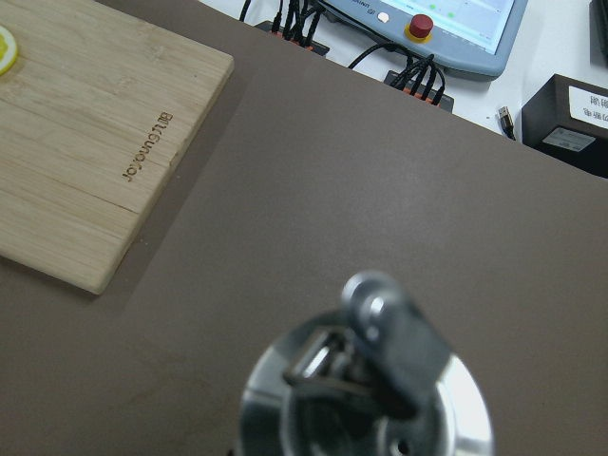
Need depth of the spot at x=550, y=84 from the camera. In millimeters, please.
535 millimeters
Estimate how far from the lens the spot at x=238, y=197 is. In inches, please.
14.5 inches
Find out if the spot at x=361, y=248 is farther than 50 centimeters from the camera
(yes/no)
No
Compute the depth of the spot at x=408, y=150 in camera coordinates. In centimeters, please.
41.2 centimeters
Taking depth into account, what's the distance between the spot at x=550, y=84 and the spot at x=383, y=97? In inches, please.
9.8 inches
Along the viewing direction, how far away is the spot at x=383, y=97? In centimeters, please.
43.2 centimeters
